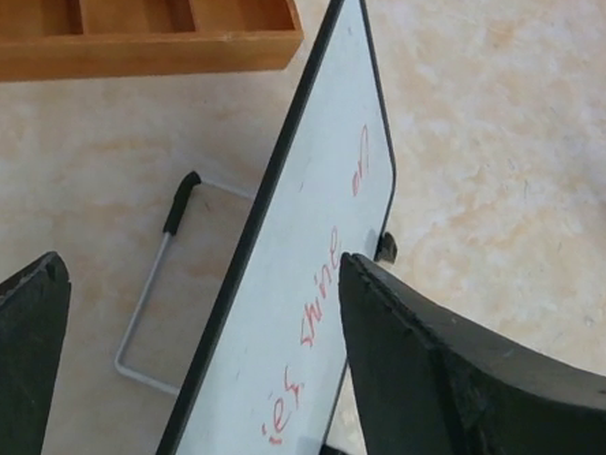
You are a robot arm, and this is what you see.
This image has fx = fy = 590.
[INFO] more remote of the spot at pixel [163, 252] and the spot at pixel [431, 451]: The spot at pixel [163, 252].
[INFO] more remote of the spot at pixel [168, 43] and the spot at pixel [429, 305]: The spot at pixel [168, 43].
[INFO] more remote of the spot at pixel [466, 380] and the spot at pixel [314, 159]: The spot at pixel [314, 159].
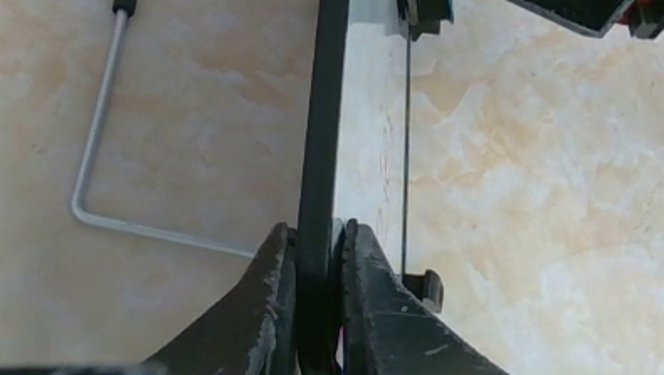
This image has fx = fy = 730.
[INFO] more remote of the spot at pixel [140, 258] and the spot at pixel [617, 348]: The spot at pixel [617, 348].
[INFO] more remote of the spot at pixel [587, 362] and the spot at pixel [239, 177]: The spot at pixel [587, 362].
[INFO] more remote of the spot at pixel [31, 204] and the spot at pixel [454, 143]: The spot at pixel [454, 143].
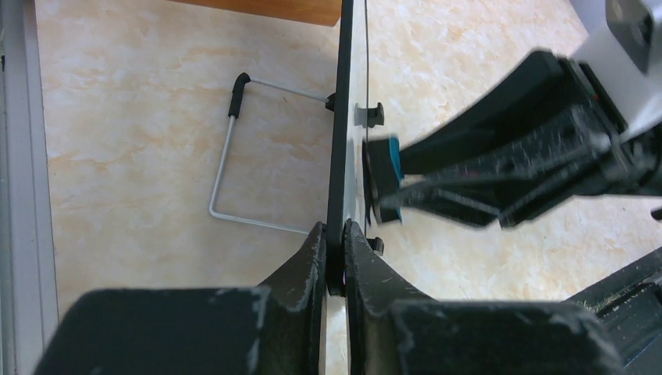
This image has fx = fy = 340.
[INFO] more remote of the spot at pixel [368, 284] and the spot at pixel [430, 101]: The spot at pixel [430, 101].
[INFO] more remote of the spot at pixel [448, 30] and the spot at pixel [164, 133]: The spot at pixel [448, 30].
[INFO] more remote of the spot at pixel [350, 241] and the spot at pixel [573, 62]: The spot at pixel [573, 62].
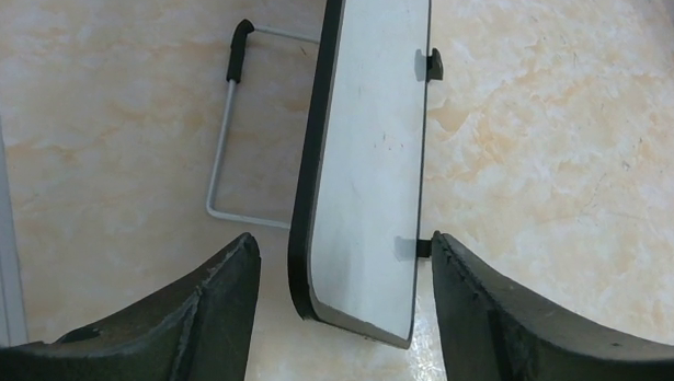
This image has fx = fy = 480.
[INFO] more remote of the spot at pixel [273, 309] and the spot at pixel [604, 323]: The spot at pixel [604, 323].
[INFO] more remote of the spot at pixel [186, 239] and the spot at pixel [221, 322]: The spot at pixel [186, 239].
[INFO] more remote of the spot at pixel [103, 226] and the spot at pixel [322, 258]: The spot at pixel [103, 226].
